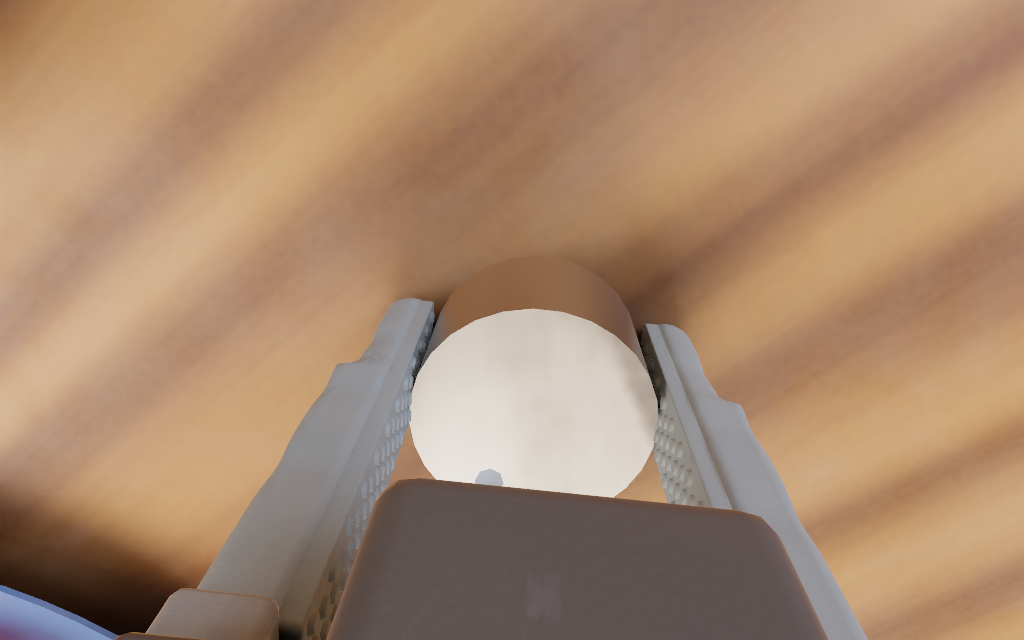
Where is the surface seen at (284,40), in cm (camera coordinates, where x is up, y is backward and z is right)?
(6.2, -14.1, -5.0)

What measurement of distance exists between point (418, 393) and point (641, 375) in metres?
0.047

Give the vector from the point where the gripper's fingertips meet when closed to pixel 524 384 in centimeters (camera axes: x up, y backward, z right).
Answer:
(-0.8, 3.3, -0.4)

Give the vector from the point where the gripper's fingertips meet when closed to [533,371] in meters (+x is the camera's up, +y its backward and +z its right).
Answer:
(-0.005, 0.035, -0.002)

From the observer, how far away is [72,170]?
15.5 cm

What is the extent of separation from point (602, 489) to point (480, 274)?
58 millimetres

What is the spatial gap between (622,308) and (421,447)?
5.8 centimetres

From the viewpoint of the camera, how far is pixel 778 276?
6.25 inches

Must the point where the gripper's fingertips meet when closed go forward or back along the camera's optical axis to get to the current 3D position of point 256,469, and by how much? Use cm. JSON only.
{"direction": "forward", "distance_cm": 2.1}

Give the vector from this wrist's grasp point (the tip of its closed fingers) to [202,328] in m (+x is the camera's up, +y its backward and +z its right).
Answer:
(0.003, -0.003, -0.089)

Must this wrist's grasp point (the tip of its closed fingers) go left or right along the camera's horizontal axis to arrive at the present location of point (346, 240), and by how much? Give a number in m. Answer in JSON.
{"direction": "left", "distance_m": 0.048}

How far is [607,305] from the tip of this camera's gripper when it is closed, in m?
0.030

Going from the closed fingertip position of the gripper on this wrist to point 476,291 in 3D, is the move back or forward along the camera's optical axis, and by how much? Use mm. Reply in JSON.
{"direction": "back", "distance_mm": 22}

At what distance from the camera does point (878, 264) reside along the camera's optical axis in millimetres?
156

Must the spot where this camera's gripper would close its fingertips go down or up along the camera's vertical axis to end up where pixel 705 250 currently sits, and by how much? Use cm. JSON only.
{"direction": "up", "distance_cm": 2.2}

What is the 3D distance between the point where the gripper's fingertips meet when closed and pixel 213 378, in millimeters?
90

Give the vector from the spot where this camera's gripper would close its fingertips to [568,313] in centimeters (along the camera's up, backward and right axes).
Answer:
(0.7, 4.0, 0.5)

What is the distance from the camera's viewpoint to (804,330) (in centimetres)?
16.4

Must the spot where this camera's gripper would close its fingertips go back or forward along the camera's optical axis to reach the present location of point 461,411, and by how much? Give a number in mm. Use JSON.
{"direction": "back", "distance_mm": 30}

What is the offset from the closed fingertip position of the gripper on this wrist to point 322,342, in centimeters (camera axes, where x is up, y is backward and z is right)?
(-0.1, -0.3, -5.7)
